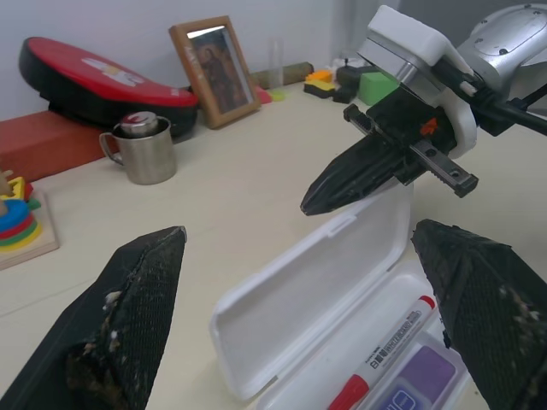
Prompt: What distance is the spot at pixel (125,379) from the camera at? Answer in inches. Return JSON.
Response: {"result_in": 2.5}

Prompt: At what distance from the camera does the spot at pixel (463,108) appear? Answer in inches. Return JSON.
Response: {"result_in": 8.0}

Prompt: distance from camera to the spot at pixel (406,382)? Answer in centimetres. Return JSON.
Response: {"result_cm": 23.5}

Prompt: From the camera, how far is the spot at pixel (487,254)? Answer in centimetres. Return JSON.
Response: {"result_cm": 7.3}

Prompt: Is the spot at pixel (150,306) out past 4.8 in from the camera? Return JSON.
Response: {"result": false}

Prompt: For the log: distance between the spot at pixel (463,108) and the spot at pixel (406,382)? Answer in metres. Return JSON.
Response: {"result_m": 0.189}

